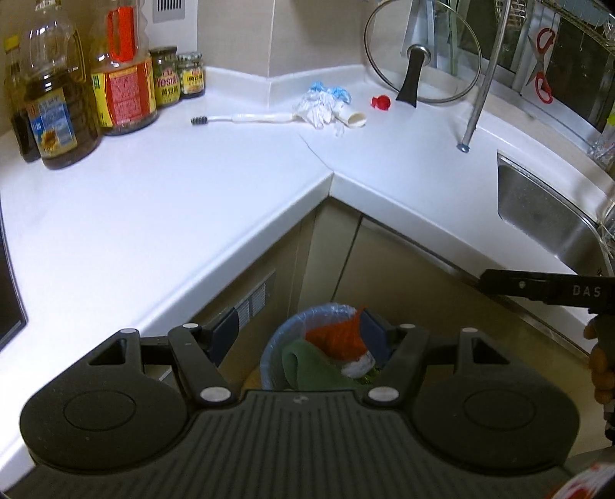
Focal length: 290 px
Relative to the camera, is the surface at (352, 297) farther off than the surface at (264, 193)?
Yep.
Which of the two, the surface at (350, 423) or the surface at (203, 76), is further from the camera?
The surface at (203, 76).
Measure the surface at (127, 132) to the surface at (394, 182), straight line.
Roughly 17.3 inches.
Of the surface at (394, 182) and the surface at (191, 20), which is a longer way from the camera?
The surface at (191, 20).
